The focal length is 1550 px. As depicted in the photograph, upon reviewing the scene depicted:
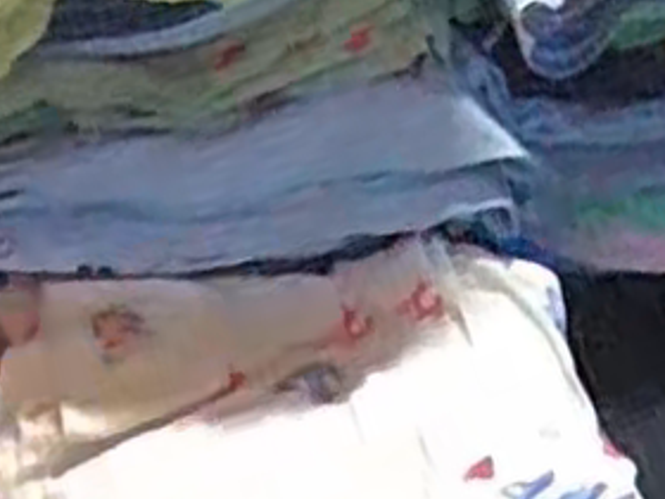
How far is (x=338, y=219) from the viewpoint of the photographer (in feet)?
1.998

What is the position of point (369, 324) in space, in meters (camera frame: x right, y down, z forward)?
(0.014, 0.028, 0.591)

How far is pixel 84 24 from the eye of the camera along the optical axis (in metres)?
0.543

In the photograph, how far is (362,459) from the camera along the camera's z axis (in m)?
0.533

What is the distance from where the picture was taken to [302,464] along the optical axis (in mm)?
537

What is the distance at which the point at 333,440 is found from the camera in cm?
54.4

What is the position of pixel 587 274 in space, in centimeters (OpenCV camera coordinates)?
(11.0, 1.1, 67.3)

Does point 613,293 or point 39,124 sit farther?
point 613,293

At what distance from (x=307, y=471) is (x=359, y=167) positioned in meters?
0.128

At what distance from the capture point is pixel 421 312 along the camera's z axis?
1.948 ft

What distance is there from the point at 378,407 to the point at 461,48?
15.9cm

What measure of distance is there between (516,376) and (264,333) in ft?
0.313

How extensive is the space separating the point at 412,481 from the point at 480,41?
0.646ft

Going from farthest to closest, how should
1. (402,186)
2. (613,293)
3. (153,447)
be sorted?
(613,293) > (402,186) > (153,447)

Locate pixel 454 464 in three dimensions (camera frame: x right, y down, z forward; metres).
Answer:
(0.041, 0.073, 0.529)

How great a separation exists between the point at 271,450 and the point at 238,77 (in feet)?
0.460

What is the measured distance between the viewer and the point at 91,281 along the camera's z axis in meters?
0.598

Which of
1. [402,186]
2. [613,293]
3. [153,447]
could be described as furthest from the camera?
[613,293]

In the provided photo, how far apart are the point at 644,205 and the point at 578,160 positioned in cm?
3.9

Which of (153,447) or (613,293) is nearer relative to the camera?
(153,447)

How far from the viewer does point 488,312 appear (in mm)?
596

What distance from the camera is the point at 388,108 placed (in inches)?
23.66

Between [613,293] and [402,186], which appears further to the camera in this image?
[613,293]
